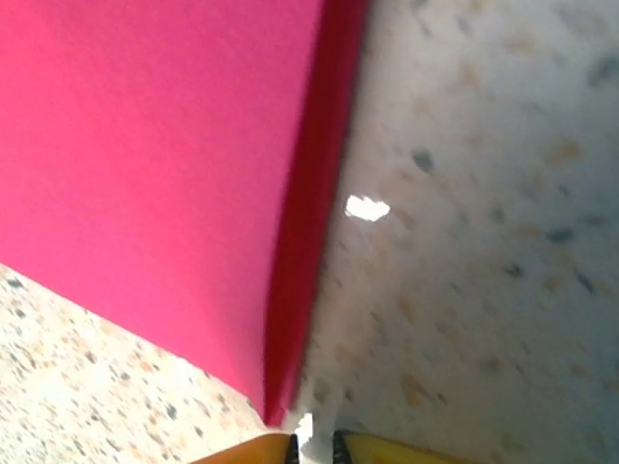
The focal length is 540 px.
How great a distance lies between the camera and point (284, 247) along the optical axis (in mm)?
77

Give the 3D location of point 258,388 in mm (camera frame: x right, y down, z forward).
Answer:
(-9, 27, 92)

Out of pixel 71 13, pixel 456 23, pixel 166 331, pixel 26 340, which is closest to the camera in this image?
pixel 456 23

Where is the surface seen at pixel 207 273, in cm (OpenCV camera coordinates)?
(-1.7, 0.7, 8.7)

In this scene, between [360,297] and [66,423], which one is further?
[66,423]

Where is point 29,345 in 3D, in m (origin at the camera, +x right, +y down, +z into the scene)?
(-0.071, 0.029, 0.133)

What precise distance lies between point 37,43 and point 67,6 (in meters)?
0.01

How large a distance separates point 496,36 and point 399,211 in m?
0.02

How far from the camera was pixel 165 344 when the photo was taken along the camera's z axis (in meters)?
0.10

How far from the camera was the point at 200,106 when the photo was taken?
7.4 cm

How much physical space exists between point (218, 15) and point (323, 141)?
20mm

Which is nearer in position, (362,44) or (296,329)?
(362,44)

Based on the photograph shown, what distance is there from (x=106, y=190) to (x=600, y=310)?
77 mm

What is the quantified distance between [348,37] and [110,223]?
5.7 cm

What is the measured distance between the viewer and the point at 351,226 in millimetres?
72

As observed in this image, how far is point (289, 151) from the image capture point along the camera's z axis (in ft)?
0.23

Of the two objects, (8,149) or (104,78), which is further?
(8,149)

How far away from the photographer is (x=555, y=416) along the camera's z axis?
0.224 feet

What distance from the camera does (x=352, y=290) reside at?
0.08 metres

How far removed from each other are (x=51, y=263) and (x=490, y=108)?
9.3cm

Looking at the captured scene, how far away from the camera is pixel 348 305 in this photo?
0.255ft

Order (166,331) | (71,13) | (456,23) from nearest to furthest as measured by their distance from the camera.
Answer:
(456,23)
(71,13)
(166,331)

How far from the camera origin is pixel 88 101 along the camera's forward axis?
8.6 centimetres
